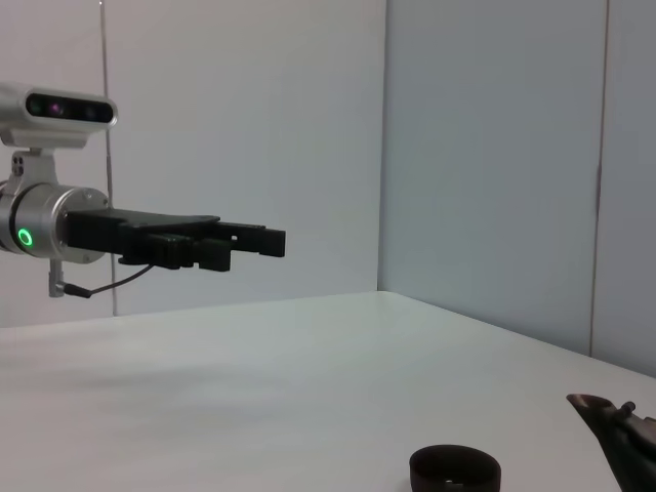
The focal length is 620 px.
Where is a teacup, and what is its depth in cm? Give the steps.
Pixel: (454, 469)
Edges: (410, 468), (500, 468)
Size in pixels = 500 - 410 = 90 px
Real size ~ 5.0 cm
Distance = focal length * real size / size in pixels = 620 * 5.0 / 90 = 34.4 cm
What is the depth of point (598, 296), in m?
0.66
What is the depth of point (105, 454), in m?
0.42
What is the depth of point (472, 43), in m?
0.79
